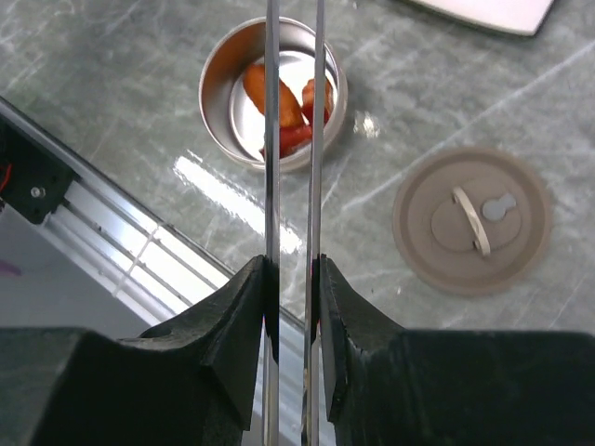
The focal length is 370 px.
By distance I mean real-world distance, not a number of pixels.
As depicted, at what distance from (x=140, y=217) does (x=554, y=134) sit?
36.9 cm

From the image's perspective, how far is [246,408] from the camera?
0.105 m

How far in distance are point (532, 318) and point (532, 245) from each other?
62mm

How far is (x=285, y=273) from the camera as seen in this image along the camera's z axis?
1.080ft

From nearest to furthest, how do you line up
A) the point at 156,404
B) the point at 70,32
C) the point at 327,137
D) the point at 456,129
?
the point at 156,404, the point at 327,137, the point at 456,129, the point at 70,32

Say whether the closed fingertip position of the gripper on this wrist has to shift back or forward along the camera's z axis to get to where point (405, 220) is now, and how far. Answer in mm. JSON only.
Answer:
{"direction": "forward", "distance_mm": 144}

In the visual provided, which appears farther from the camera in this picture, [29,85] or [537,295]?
[29,85]

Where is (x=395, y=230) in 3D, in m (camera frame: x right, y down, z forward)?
(0.073, 0.008, 0.294)

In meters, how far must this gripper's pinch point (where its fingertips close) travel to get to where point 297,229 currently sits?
0.177

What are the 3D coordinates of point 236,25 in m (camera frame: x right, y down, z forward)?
(-0.062, -0.178, 0.331)

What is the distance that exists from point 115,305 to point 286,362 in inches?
7.17

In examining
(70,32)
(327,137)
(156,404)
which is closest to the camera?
(156,404)

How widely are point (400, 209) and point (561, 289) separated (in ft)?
0.458

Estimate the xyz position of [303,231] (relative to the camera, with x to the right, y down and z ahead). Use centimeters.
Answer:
(-0.1, 1.0, 32.4)

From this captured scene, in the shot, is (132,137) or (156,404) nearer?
(156,404)

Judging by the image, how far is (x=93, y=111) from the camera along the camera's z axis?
1.202 ft

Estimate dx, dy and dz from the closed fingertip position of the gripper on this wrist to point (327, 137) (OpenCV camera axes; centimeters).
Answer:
(2.2, -8.0, 12.1)

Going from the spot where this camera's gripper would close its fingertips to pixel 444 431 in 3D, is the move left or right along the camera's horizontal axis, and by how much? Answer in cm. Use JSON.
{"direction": "right", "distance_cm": 1.6}

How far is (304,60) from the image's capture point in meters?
0.313

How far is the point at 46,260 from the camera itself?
1.248ft

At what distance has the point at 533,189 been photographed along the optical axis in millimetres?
269

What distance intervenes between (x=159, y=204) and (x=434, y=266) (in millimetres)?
258

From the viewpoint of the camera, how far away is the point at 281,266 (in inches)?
12.99

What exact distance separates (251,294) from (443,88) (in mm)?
261

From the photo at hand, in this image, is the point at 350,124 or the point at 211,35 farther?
the point at 211,35

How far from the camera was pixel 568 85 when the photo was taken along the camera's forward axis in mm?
277

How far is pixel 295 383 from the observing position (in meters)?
0.330
